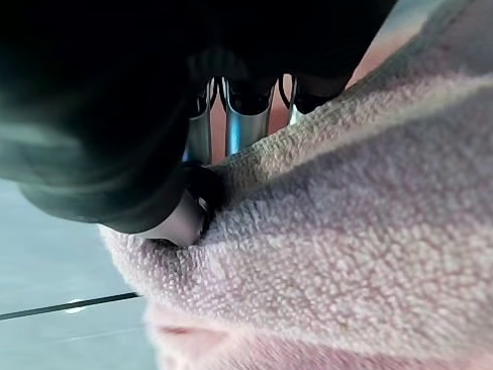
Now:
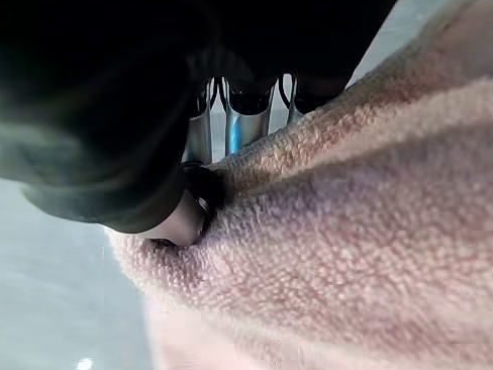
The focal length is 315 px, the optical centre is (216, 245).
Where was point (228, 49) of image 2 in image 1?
on the gripper
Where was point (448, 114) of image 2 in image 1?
moved
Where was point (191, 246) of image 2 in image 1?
moved
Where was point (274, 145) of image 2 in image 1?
moved
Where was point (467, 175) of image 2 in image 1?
moved
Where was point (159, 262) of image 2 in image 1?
moved
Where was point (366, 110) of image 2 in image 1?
moved
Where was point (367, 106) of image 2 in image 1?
moved
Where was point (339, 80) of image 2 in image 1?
on the gripper
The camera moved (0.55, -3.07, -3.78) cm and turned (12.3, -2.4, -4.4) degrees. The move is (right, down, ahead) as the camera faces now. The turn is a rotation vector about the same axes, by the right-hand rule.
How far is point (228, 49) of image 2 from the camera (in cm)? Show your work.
Match in image 1: it moves with the camera, so can't triangulate
Estimated depth ~ 7.0 cm
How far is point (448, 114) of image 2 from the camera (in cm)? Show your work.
Match in image 1: it moved, so can't triangulate
Estimated depth ~ 9.5 cm
